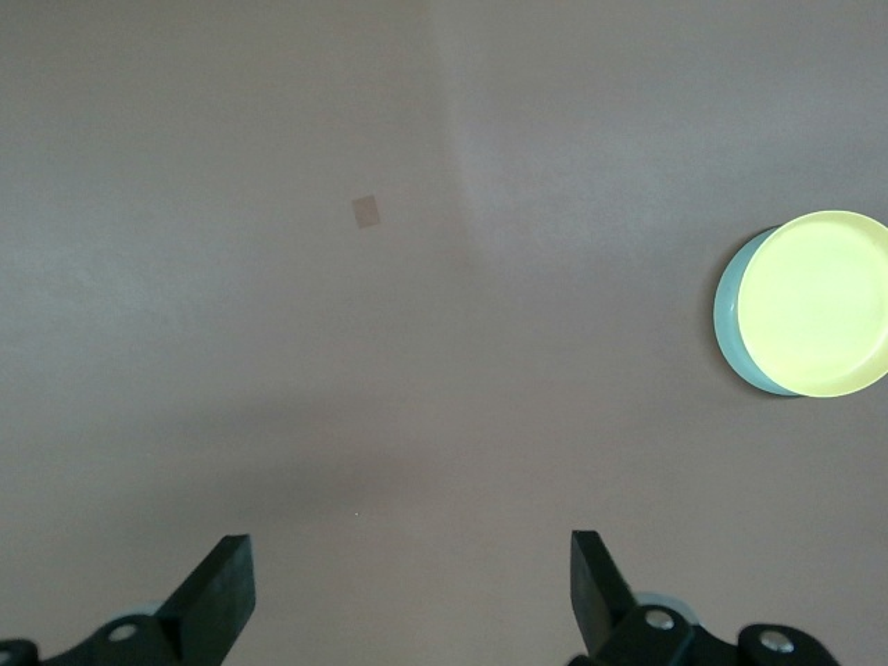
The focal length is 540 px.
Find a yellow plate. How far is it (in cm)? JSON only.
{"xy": [812, 299], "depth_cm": 54.8}
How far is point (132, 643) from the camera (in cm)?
10.0
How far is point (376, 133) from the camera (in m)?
0.539
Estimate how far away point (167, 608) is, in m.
0.116
